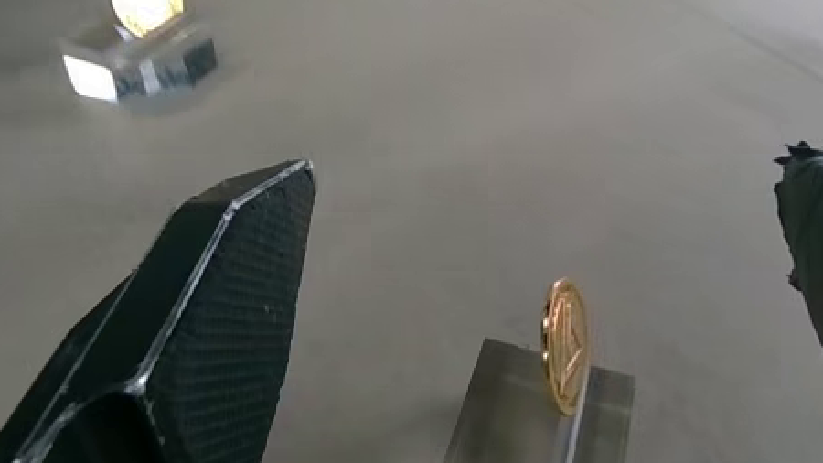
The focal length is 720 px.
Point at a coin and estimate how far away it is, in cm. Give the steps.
Location: (564, 321)
Endpoints: (565, 280), (565, 414)
Size in the image = 414 - 280 = 134 px
True size ~ 2.6 cm
Depth = focal length * true size / size in the image = 720 * 2.6 / 134 = 14.0 cm
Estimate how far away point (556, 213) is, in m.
0.193
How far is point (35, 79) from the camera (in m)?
0.231
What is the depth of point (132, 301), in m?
0.065
